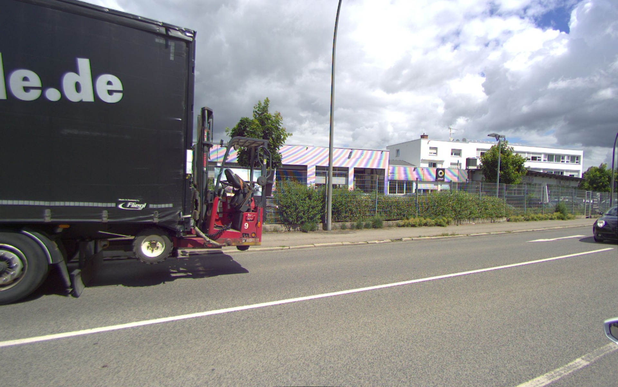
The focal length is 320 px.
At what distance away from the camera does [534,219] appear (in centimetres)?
1891

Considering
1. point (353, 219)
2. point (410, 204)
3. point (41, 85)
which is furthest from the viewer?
point (410, 204)

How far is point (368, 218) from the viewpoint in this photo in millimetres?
13210

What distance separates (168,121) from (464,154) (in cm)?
6178

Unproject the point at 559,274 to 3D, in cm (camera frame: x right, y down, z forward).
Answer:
(478, 146, 611)

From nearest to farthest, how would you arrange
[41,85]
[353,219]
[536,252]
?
[41,85] < [536,252] < [353,219]

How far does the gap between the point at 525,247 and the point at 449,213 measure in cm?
659

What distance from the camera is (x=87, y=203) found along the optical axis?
438 centimetres

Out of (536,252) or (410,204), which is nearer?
(536,252)

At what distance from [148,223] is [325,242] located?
552 cm

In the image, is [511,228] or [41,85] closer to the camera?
[41,85]

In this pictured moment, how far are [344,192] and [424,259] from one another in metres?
5.58

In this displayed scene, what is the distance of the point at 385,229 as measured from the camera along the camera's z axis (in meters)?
12.4

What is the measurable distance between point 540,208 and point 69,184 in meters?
26.0

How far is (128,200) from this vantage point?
4.68 metres

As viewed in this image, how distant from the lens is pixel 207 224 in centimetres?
546

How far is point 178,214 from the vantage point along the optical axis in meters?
4.95

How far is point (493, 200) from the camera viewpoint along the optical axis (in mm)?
18208

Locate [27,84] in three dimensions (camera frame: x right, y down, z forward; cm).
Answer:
(-369, -138, 412)

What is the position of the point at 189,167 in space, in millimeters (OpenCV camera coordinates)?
(-2031, -444, 5261)

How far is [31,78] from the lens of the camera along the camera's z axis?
414cm

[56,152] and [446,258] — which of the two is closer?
[56,152]

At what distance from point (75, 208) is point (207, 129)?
2.50m
